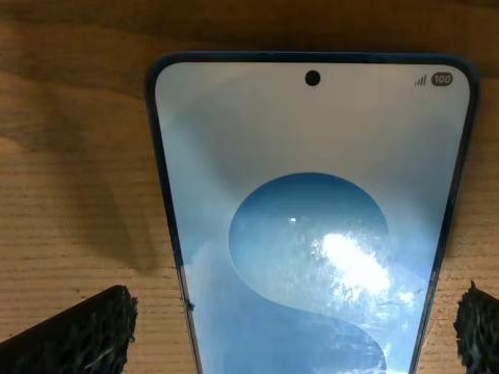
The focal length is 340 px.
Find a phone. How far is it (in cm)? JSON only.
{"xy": [311, 141], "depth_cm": 8.2}
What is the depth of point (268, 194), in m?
0.088
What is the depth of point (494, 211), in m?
0.099
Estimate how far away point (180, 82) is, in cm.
7.6
